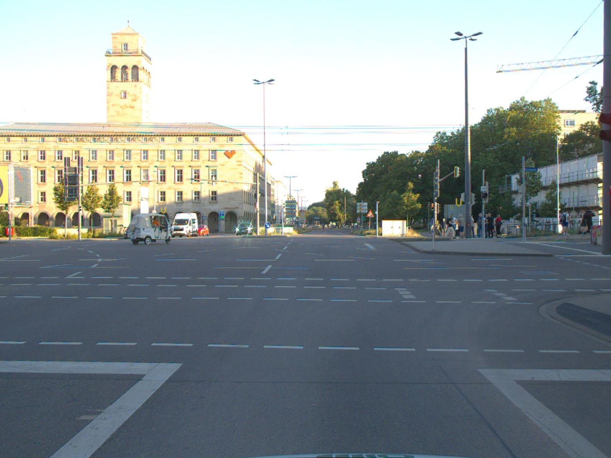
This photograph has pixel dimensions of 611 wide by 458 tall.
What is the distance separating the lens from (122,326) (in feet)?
29.7

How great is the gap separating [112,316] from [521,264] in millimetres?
14156

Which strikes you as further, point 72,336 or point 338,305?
point 338,305

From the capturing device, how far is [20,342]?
7928 millimetres

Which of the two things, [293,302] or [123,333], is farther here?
[293,302]

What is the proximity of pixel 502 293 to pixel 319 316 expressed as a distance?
5290 mm

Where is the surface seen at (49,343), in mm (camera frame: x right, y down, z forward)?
(-3189, 1363, 7849)

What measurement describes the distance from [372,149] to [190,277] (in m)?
24.5

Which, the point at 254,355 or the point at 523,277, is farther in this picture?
the point at 523,277

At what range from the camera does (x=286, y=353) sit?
738cm

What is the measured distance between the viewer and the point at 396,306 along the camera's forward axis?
37.3 feet

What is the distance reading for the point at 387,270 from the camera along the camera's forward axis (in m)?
18.5

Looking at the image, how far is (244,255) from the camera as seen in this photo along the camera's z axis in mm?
25433

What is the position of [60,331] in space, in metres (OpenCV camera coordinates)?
(-3.39, 1.36, 8.70)

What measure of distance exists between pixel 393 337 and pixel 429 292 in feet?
17.1

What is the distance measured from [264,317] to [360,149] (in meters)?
30.1

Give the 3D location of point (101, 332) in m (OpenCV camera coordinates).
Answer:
(-2.80, 1.36, 8.63)

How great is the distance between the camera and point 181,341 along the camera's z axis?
7970 mm

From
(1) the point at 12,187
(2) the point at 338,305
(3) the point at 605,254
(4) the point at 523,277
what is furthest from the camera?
(1) the point at 12,187

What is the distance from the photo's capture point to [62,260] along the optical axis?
936 inches

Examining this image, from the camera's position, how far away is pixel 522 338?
27.8 ft

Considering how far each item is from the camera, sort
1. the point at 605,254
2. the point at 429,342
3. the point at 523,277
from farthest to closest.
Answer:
the point at 605,254
the point at 523,277
the point at 429,342

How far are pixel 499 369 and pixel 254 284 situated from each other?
29.4 feet
